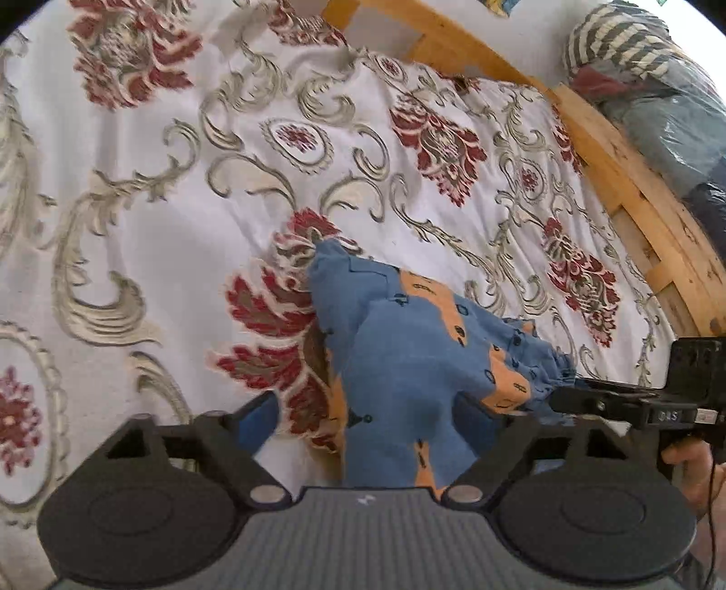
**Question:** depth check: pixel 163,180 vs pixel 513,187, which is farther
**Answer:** Between pixel 163,180 and pixel 513,187, the more distant from the lens is pixel 513,187.

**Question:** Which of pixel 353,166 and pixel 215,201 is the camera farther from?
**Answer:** In this photo, of pixel 353,166 and pixel 215,201, the more distant one is pixel 353,166.

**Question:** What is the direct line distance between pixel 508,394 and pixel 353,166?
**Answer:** Measured point to point, pixel 508,394 and pixel 353,166 are 22.9 cm apart.

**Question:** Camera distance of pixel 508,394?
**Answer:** The depth of pixel 508,394 is 18.5 cm.

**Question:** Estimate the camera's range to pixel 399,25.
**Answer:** Pixel 399,25 is at a depth of 43.0 cm.

